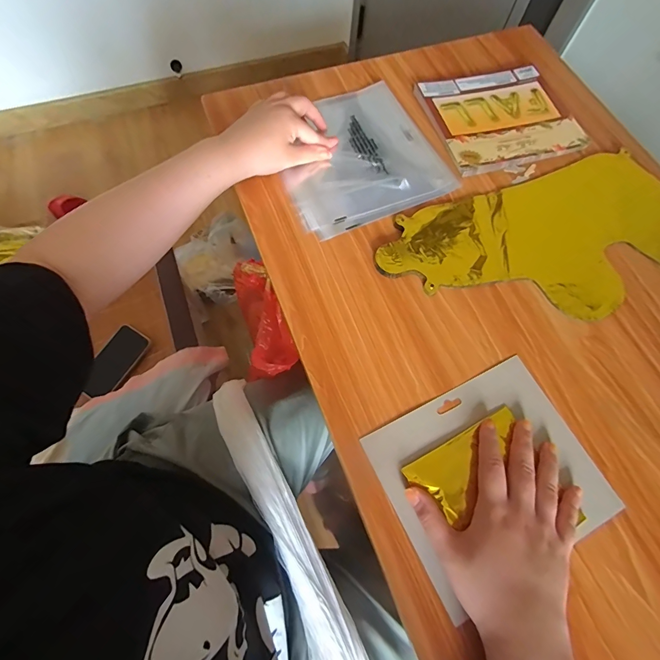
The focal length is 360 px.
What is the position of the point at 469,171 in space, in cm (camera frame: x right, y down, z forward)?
(17.9, -20.4, 45.9)

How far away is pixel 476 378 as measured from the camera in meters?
0.37

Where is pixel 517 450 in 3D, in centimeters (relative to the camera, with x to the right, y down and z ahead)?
(17.3, 11.1, 32.9)

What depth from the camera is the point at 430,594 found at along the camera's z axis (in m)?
0.30

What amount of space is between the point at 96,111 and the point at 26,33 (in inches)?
10.99

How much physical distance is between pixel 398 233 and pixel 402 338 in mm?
134

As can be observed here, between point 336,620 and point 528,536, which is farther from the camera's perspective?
point 336,620

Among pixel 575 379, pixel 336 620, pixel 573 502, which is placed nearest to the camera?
pixel 573 502

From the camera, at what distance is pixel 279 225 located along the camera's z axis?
425 mm

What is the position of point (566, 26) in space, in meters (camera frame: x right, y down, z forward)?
(0.470, -0.604, 0.709)

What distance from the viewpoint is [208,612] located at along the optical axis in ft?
0.93

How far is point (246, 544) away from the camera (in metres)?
0.44

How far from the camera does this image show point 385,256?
40.5 cm

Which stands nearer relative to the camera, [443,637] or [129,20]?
[443,637]

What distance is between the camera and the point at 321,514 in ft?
3.12

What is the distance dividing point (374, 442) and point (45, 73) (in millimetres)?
1924

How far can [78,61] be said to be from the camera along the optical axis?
145.7cm

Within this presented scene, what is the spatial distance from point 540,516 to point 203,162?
0.47 m

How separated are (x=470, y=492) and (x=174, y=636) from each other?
25.9 centimetres

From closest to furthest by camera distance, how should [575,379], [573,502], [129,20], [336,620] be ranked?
[573,502] < [575,379] < [336,620] < [129,20]

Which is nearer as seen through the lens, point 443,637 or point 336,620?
point 443,637

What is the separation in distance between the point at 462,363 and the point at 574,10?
2.619 feet

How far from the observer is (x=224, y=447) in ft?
1.70
